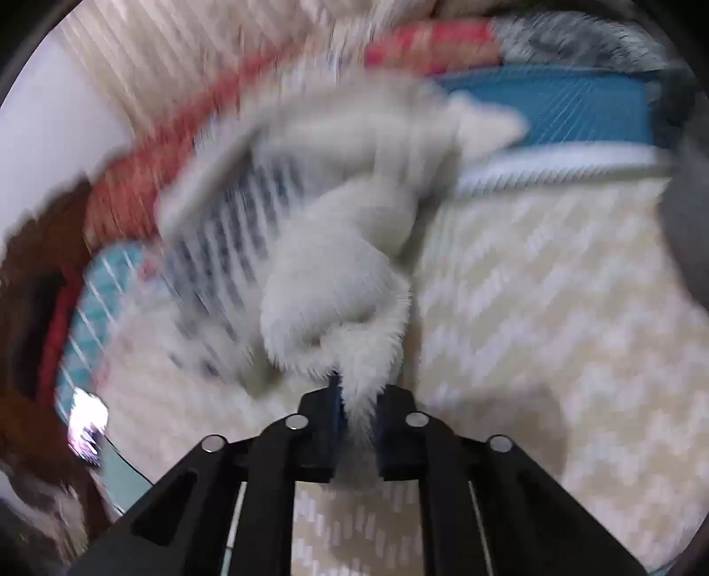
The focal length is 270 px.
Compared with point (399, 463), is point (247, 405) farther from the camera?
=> yes
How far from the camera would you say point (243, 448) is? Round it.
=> 7 cm
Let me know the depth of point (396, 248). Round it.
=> 15 cm
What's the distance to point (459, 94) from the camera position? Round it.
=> 23 cm
